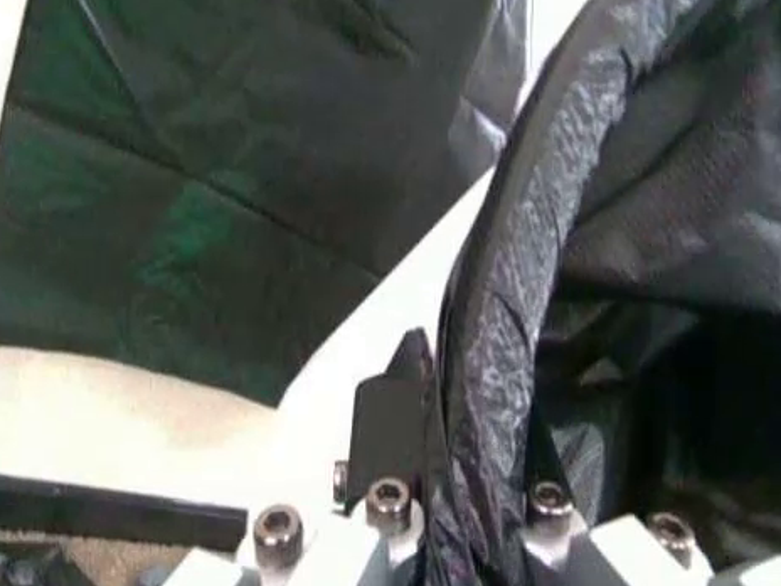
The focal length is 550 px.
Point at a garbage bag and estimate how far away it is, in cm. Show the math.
Location: (236, 135)
Edges: (6, 100), (460, 193)
Size in pixels = √((460 - 6)² + (193 - 100)²) = 463 px
Real size ≈ 28.6 cm
Distance from the camera = focal length · real size / size in pixels = 550 · 28.6 / 463 = 34.0 cm
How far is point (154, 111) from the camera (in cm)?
30.3
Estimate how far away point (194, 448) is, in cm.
47.7
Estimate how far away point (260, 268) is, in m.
0.39
